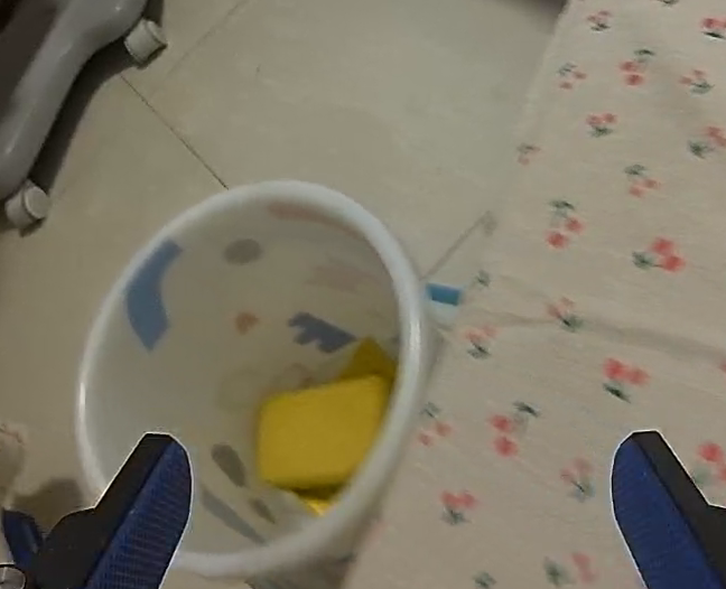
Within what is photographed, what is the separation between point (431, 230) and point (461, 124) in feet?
0.408

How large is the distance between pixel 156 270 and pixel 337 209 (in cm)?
11.0

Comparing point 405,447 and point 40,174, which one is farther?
point 40,174

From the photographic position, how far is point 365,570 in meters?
0.232

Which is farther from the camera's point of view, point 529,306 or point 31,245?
point 31,245

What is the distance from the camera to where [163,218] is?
84.6 cm

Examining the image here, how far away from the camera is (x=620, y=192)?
243mm

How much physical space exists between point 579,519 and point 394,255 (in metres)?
0.134

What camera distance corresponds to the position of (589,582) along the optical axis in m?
0.189

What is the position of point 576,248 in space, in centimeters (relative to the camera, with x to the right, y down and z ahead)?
(7.7, -1.7, 24.3)

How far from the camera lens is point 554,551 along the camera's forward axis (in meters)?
0.200

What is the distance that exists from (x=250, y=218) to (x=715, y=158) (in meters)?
0.224

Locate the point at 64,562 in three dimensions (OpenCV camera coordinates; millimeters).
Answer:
(-40, 36, 81)

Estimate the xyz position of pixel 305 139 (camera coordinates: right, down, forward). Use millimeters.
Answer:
(-68, -179, 789)

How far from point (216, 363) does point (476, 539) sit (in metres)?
0.238

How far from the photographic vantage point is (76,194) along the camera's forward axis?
96.6cm

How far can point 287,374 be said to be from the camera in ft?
1.537

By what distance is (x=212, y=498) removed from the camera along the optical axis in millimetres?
379

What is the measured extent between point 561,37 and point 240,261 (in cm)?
20.6

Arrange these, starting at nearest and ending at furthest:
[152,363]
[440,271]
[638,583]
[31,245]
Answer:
1. [638,583]
2. [152,363]
3. [440,271]
4. [31,245]

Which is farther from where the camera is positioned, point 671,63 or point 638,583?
point 671,63

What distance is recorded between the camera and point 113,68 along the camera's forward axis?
107.5 cm

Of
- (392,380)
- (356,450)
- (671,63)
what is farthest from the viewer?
(392,380)
